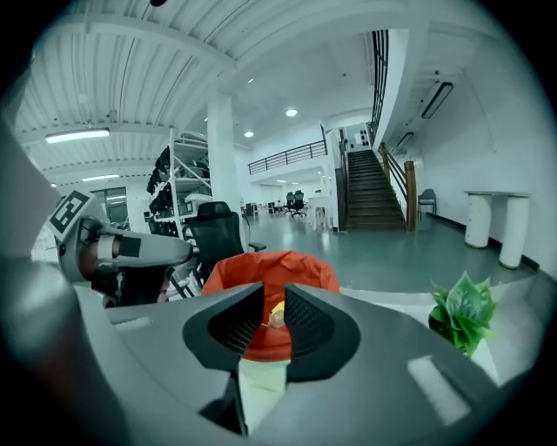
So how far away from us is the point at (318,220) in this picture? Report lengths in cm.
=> I'd say 311 cm.
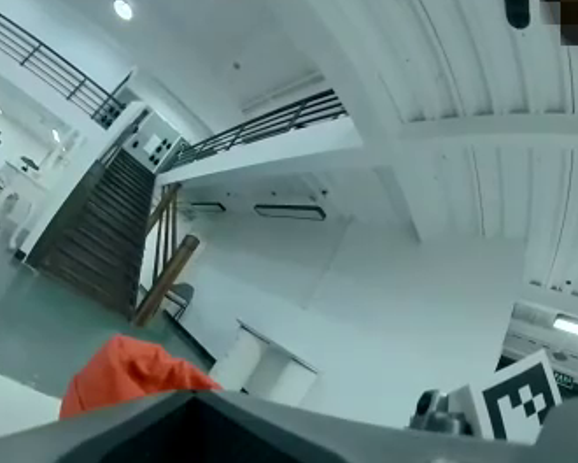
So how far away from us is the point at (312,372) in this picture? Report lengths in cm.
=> I'd say 220 cm.
